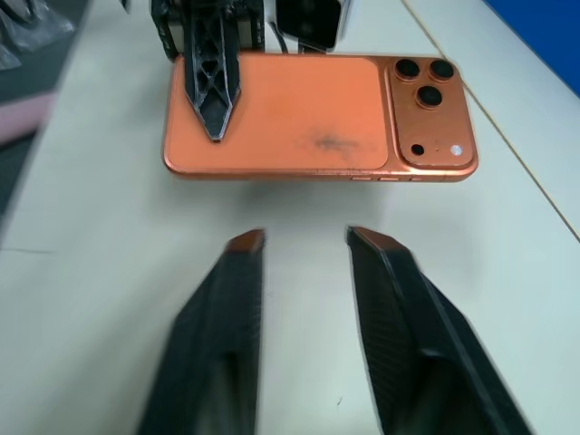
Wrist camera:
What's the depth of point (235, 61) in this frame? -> approximately 15.9 centimeters
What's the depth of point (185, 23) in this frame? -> approximately 16.5 centimeters
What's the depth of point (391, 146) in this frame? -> approximately 15.8 centimeters
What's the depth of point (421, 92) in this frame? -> approximately 16.9 centimeters
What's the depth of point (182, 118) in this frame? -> approximately 15.3 centimeters
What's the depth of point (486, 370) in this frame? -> approximately 5.9 centimeters
